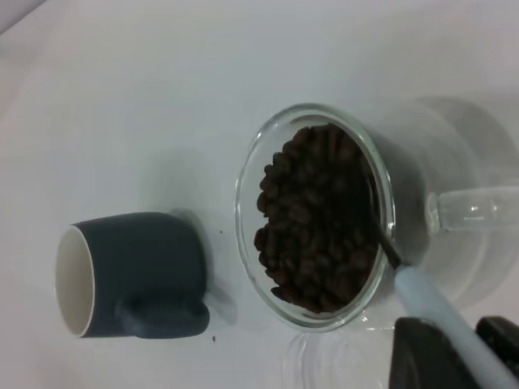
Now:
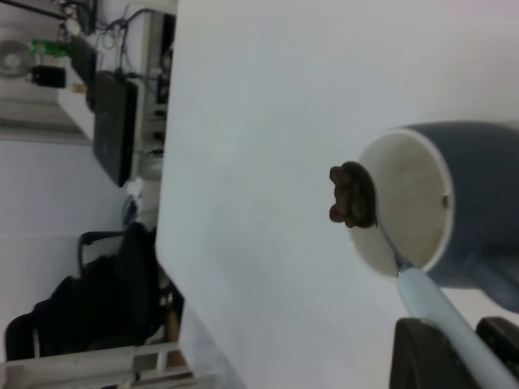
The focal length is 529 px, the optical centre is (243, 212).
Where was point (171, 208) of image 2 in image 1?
[1, 336]
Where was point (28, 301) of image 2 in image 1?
out of view
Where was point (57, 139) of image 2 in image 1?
out of view
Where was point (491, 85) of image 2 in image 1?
[164, 193]
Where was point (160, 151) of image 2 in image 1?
hidden
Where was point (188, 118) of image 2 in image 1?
[5, 248]
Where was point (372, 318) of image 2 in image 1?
[136, 387]
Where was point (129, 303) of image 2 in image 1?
out of view
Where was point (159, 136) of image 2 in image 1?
hidden
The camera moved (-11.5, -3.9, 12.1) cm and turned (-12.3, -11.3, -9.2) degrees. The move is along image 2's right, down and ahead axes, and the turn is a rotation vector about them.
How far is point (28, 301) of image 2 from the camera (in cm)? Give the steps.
Same point in image 1: out of view, so can't triangulate
Depth by eye ≈ 336.6 cm
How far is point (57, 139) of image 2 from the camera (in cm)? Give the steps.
Same point in image 1: out of view, so can't triangulate
Depth by eye ≈ 299.5 cm
